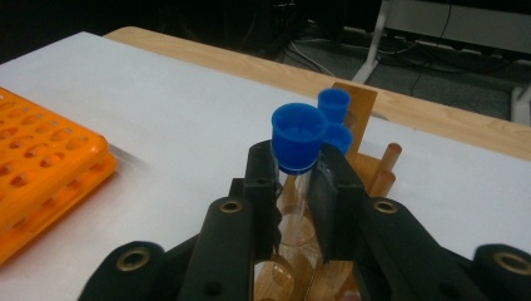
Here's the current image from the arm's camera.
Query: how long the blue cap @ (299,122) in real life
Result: 0.8 inches.
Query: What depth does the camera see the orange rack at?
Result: 9.0 inches.
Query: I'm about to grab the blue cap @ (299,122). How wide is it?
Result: 0.5 inches.
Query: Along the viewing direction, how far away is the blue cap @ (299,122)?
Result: 3.0 inches.
